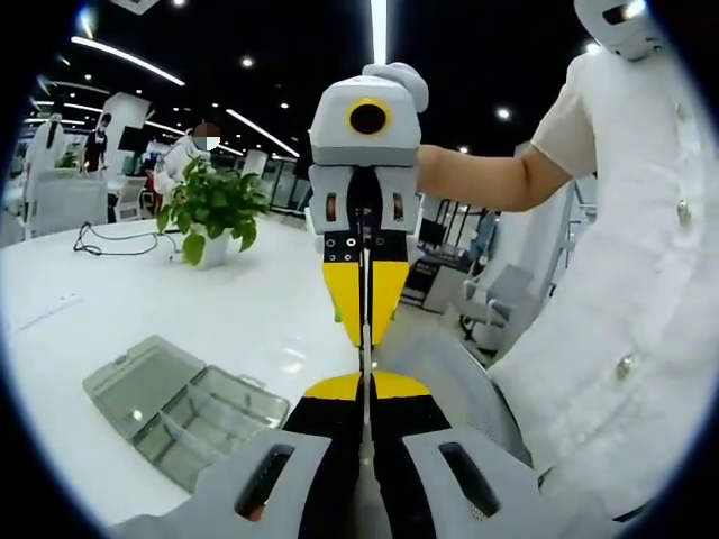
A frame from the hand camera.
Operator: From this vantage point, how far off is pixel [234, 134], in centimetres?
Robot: 441.8
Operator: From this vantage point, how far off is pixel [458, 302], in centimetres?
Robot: 214.3
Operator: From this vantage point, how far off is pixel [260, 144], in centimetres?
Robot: 456.8
